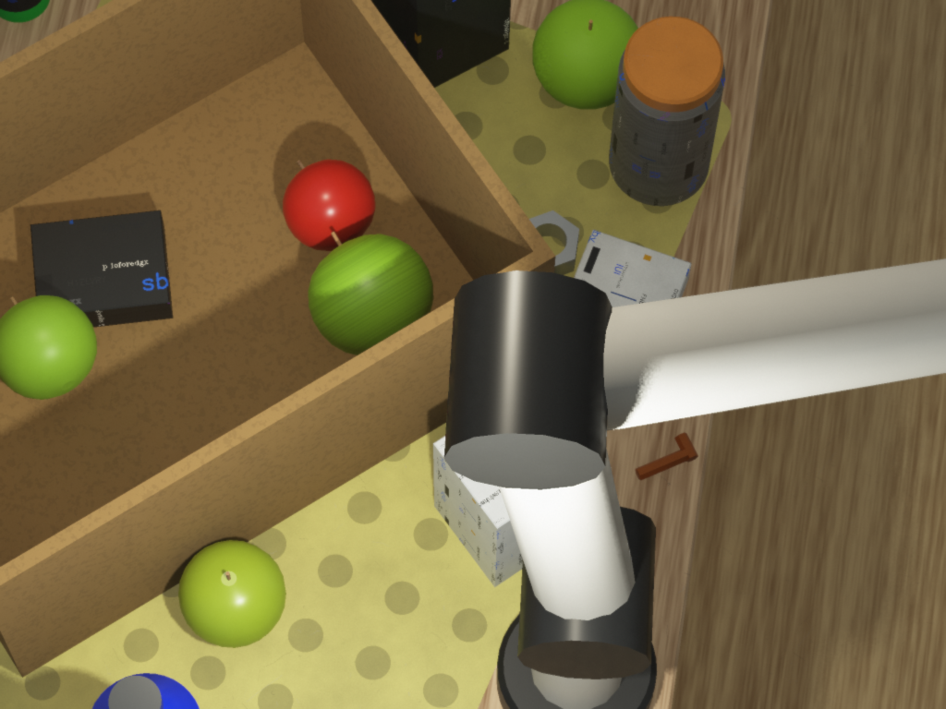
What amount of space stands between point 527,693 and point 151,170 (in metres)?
0.455

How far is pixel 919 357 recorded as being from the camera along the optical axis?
59.81 inches

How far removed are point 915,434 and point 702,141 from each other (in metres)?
0.994

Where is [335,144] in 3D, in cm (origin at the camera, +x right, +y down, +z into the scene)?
(-9.4, -14.3, 203.2)

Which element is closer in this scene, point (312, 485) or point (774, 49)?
point (312, 485)

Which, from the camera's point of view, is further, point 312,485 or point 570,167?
point 570,167

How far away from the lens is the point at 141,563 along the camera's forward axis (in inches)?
72.55

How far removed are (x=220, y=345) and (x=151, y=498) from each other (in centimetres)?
23.5

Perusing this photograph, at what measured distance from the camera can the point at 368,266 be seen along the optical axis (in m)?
1.907

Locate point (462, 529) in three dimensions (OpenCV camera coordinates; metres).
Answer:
(-0.007, 0.112, 1.898)

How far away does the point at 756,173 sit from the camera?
2977 mm

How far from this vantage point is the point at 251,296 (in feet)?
6.521

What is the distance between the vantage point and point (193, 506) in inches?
71.34

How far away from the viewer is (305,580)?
1915 millimetres

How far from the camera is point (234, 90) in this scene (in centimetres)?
204.7

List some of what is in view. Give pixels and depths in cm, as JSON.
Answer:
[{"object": "jar", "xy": [666, 111], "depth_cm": 188.9}, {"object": "box", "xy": [105, 266], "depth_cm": 196.5}]

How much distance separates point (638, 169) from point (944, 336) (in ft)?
1.576
